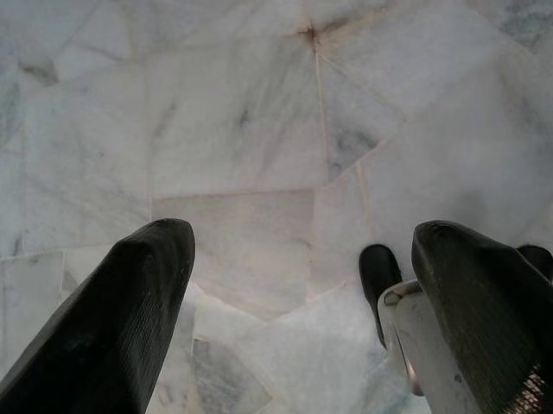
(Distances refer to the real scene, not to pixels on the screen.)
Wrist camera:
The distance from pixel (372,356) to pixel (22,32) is 111 centimetres.
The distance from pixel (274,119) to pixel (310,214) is 21 centimetres.
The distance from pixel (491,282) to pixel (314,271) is 63 centimetres.
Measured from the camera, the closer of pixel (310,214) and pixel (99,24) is pixel (310,214).
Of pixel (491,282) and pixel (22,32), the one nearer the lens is pixel (491,282).
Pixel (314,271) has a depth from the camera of 68 centimetres.
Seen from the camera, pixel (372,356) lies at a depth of 66 centimetres.
